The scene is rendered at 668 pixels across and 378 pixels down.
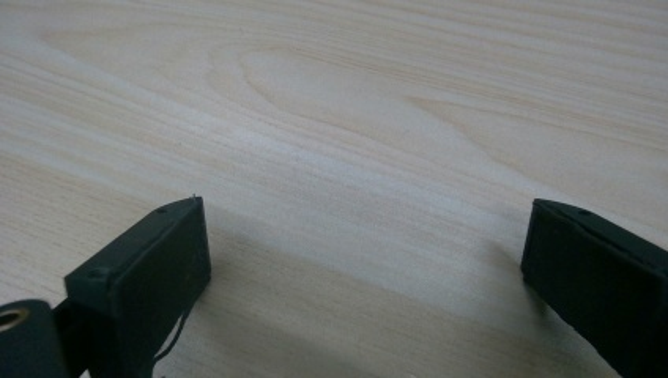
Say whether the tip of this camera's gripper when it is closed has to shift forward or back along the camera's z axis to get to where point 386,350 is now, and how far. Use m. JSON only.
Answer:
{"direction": "back", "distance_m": 0.022}

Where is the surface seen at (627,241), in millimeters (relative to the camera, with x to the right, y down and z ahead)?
(58, 10, 66)

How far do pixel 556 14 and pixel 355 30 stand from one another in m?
0.09

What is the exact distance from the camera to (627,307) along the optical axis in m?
0.06

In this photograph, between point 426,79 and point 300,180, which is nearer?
point 300,180

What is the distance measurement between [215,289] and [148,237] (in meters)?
0.04

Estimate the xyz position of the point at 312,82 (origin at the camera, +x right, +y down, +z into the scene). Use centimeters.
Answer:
(-0.8, -4.2, 13.3)

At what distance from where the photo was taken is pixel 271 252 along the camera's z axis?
102mm

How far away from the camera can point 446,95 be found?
13.1 centimetres

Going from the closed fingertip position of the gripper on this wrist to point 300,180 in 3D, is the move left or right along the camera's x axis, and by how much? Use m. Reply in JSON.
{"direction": "left", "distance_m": 0.020}

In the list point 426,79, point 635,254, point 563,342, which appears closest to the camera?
point 635,254

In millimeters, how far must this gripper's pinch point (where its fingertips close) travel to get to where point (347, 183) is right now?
11

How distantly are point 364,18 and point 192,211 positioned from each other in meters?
0.12

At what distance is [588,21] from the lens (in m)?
0.15

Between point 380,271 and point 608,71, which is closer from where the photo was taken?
point 380,271

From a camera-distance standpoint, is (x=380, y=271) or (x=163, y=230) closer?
(x=163, y=230)

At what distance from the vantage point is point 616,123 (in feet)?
0.41

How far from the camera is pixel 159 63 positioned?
138mm

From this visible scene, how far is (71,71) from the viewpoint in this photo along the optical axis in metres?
0.14

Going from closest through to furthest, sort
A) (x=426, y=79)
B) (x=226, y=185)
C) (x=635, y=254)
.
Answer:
1. (x=635, y=254)
2. (x=226, y=185)
3. (x=426, y=79)

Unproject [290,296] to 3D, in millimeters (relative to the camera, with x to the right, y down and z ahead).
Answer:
(-12, 30, 97)

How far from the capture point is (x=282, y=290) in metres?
0.10

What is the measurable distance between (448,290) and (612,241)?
0.138ft

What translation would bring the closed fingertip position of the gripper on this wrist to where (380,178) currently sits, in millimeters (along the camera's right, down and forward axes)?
(7, -12, 2)

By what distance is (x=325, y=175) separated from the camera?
0.11 m

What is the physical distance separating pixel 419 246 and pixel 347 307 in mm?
28

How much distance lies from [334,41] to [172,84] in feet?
0.22
